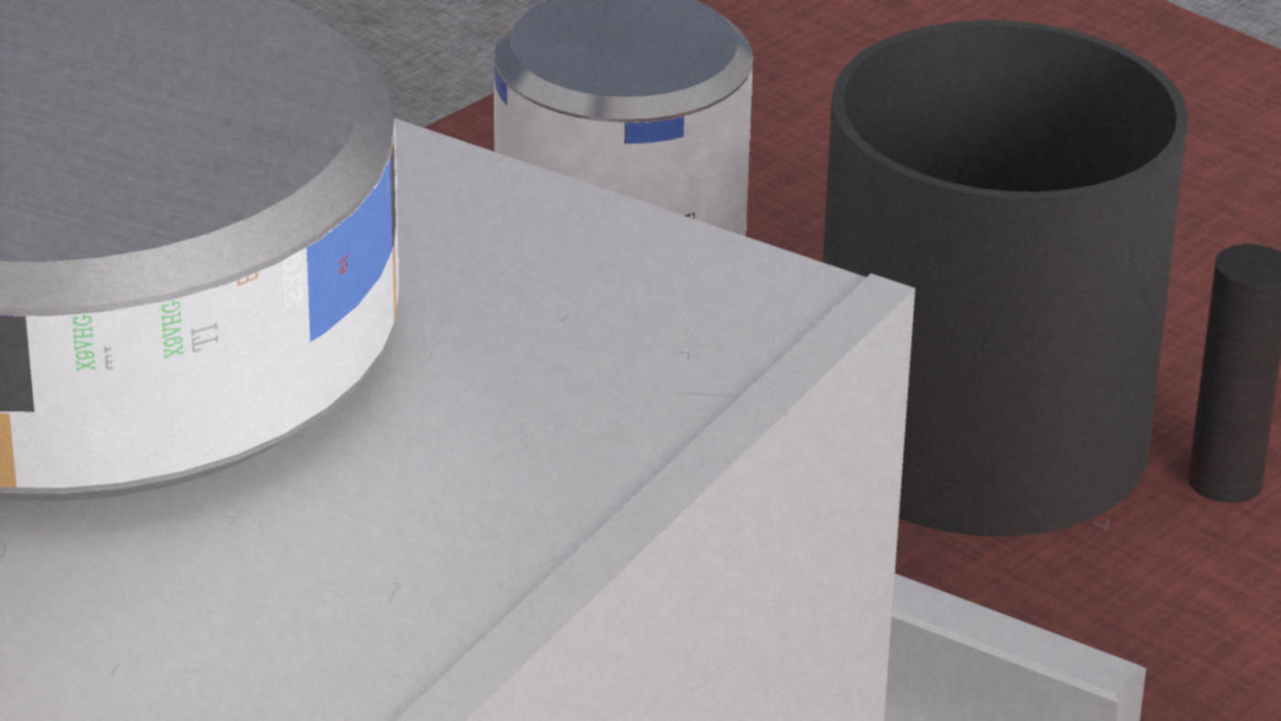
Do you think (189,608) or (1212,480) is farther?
(1212,480)

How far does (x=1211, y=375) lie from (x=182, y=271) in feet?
1.833

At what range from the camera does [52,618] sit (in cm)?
42.9

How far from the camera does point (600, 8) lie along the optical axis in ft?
3.077

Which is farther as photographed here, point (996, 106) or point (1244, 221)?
point (1244, 221)

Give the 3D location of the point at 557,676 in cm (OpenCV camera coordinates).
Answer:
(-1.0, 3.8, 43.2)

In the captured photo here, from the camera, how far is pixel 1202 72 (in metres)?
1.165

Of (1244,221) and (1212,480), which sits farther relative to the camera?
(1244,221)

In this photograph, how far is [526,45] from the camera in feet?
3.021

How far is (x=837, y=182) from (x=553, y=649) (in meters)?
0.515

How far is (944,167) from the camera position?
3.261 feet

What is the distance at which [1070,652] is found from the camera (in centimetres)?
68.0

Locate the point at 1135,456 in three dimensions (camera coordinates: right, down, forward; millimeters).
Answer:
(132, 25, 967)

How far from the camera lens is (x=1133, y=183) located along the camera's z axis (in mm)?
906

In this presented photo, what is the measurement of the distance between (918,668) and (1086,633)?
0.779 feet

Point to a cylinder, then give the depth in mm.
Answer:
(1238, 375), 947 mm

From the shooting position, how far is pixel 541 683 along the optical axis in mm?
428
